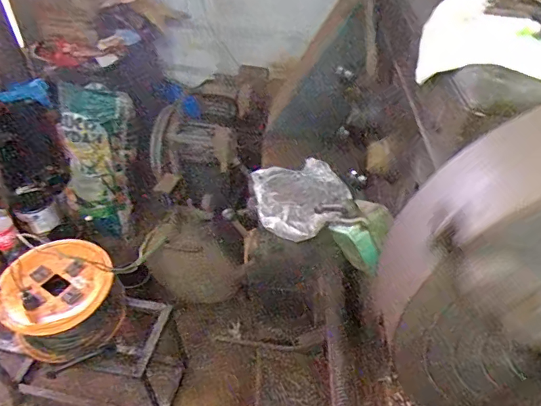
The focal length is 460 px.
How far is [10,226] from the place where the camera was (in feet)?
5.77

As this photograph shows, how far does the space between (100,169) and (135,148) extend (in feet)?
0.54

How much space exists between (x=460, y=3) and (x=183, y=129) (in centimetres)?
85.6

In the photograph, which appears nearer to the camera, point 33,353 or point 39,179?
point 33,353

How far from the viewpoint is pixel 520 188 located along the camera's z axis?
1.212 feet

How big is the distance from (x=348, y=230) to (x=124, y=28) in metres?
1.41

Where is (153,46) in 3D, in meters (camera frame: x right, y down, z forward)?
(-0.448, -0.603, 1.806)

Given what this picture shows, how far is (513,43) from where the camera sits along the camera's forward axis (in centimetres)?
59.1

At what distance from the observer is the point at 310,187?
1.06 meters

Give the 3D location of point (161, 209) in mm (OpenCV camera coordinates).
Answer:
(-421, 27, 1808)

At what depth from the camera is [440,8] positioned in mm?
660

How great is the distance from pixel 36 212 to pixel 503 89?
1.71 meters

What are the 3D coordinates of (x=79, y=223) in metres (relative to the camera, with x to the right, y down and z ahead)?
(-0.728, 0.079, 1.804)

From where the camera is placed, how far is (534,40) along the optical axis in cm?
58.6

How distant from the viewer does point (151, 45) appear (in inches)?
71.21

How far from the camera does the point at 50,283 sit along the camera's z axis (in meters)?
1.23

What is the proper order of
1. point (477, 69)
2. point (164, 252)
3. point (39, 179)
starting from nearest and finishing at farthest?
1. point (477, 69)
2. point (164, 252)
3. point (39, 179)

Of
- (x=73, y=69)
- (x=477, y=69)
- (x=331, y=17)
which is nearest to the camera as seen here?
(x=477, y=69)

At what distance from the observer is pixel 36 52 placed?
5.298 feet

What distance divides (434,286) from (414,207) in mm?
90

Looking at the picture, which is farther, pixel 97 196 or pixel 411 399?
pixel 97 196

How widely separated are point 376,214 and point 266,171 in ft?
1.50
